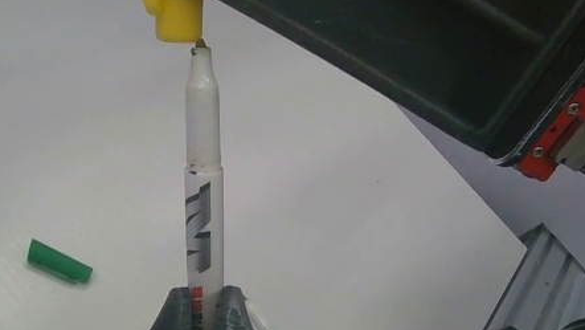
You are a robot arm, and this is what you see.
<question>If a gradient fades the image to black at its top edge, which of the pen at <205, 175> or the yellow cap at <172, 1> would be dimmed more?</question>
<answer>the yellow cap</answer>
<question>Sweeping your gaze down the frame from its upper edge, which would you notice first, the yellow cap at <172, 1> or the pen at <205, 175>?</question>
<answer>the yellow cap</answer>
